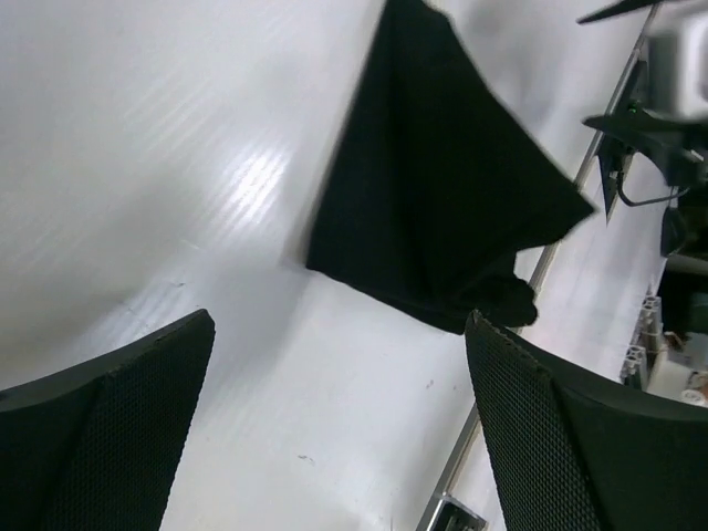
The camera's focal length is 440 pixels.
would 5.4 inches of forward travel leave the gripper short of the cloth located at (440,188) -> No.
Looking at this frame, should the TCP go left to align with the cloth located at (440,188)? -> No.
